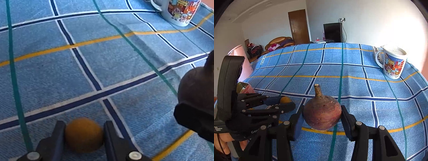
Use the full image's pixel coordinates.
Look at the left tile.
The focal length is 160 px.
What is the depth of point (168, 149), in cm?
11.8
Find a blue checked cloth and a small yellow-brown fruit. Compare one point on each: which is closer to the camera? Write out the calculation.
Blue checked cloth: pixel (37, 53), depth ≈ 18.2 cm
Small yellow-brown fruit: pixel (84, 134), depth ≈ 10.3 cm
Compare the depths: 10.3 < 18.2
Answer: small yellow-brown fruit
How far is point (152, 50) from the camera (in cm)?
20.1
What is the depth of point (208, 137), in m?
0.072
